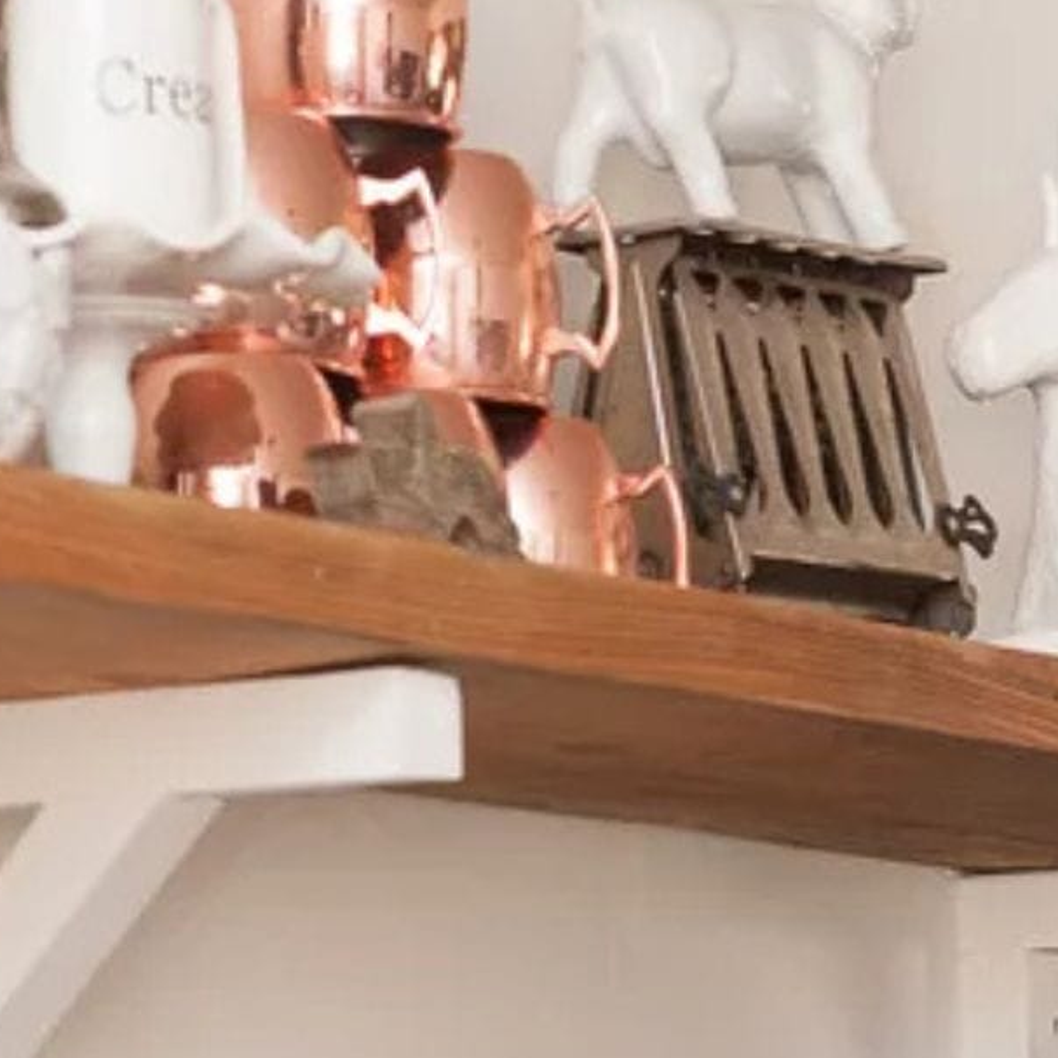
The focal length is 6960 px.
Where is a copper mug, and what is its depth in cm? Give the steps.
Pixel: (312, 210)
Edge pixels: (304, 114), (333, 373)
Apparent size = √((333 − 304)² + (373 − 114)²) = 261 px
Actual size ≈ 9.4 cm
Depth = focal length × actual size / apparent size = 6960 × 9.4 / 261 = 250.7 cm
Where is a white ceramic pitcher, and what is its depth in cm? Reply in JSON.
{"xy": [124, 84], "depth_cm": 236.3}
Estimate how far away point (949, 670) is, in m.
2.467
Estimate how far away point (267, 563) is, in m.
2.162
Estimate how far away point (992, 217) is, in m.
3.175
